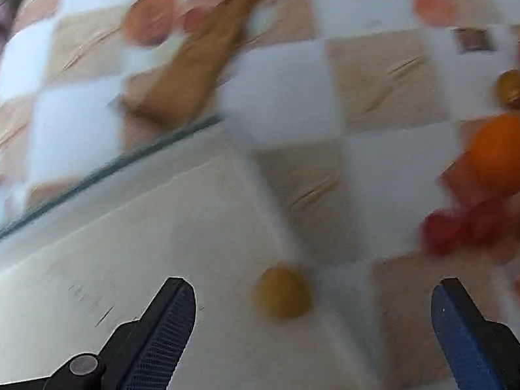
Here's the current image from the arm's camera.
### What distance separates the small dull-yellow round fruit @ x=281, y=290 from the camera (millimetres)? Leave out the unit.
162

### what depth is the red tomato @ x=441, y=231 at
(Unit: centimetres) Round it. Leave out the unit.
18

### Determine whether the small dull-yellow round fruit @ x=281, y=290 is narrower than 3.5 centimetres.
Yes

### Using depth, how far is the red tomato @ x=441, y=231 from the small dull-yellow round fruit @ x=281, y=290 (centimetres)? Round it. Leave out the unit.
8

